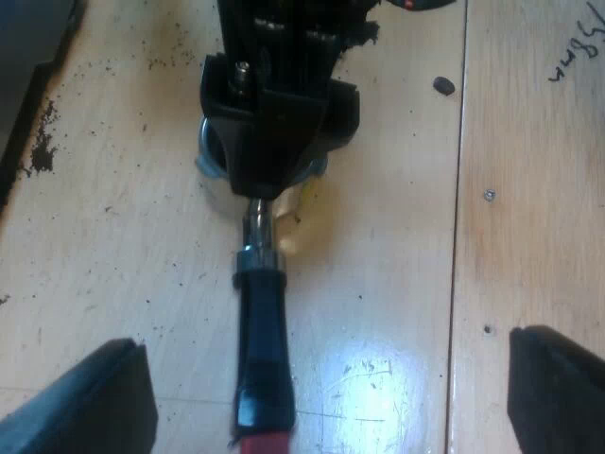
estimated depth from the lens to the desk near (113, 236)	0.300 m.
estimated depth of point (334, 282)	0.285 m.
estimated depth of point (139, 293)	0.288 m.
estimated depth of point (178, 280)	0.289 m.
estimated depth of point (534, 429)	0.108 m.
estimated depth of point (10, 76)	0.323 m.
